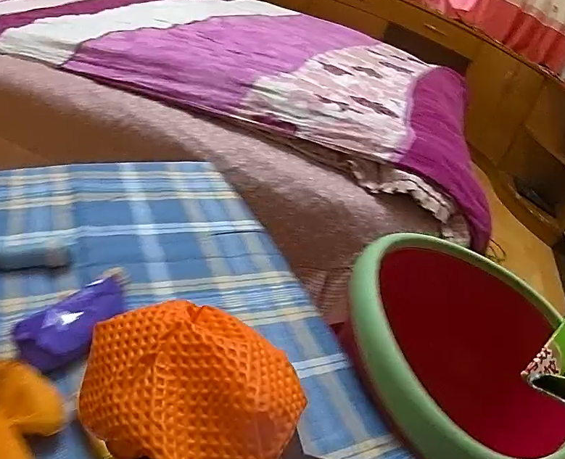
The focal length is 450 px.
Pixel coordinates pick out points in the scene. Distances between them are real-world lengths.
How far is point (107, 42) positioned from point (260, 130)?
0.439m

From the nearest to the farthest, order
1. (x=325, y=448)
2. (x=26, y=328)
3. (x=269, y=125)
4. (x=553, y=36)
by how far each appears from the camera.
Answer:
(x=26, y=328) → (x=325, y=448) → (x=269, y=125) → (x=553, y=36)

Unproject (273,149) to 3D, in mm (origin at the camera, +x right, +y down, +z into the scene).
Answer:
(-15, -137, 759)

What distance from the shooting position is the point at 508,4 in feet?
8.427

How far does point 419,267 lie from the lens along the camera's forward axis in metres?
0.415

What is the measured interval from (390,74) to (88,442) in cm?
137.1

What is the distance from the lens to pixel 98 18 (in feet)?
3.751

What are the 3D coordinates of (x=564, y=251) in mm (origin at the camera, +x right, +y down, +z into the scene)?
(1468, 46, 1985)

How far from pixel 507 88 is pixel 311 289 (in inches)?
94.19

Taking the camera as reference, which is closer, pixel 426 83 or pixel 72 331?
pixel 72 331

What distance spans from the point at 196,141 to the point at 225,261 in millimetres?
457

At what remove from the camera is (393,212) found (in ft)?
2.320

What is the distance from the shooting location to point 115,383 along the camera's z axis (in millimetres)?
91

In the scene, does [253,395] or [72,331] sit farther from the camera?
[72,331]

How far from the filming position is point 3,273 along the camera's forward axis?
0.262m

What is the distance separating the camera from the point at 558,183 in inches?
88.84

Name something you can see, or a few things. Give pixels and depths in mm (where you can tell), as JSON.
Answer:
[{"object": "purple wrapper", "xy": [69, 322], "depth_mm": 222}, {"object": "grey-blue tube", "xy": [25, 257], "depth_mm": 266}, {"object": "bed", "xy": [207, 68], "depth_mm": 824}, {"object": "bin", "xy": [373, 358], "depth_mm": 274}, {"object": "orange foam net", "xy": [192, 409]}]

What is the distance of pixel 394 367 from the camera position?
0.263 m
